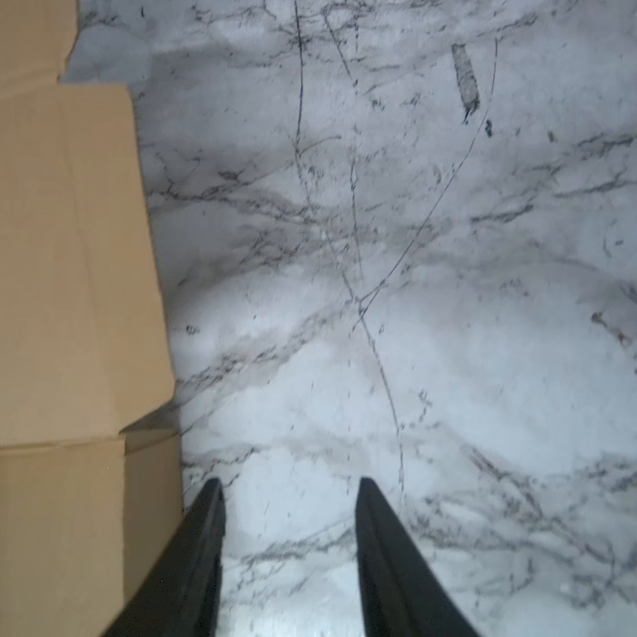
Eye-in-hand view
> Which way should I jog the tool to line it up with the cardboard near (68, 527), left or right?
Left!
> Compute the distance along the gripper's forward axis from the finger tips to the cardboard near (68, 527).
0.080 m forward.
